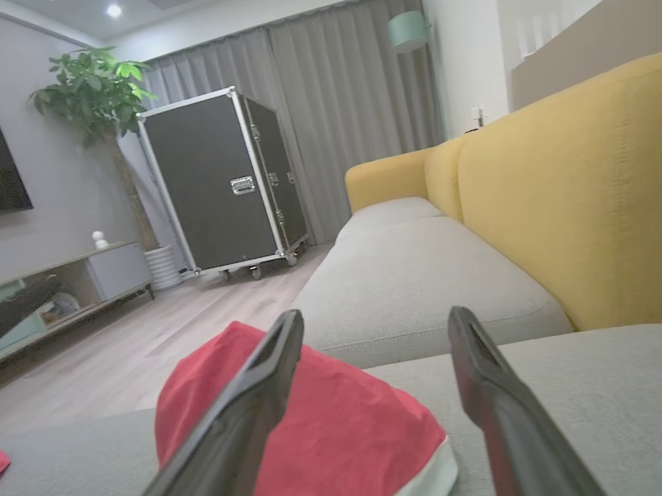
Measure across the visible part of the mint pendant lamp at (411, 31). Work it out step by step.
Actual span ≈ 28.7 cm
Edge pixels: (389, 36), (426, 29)
Span in pixels = sqrt((426 - 389)^2 + (36 - 29)^2) = 38 px
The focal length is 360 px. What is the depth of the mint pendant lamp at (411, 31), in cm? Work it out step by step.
Distance = focal length * actual span / span in pixels = 360 * 28.7 / 38 = 271.9 cm
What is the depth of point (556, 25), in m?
1.460
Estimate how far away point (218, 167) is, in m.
2.469
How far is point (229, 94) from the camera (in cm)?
232.4
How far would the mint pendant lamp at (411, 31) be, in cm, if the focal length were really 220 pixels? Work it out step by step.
Distance = focal length * actual span / span in pixels = 220 * 28.7 / 38 = 166.2 cm
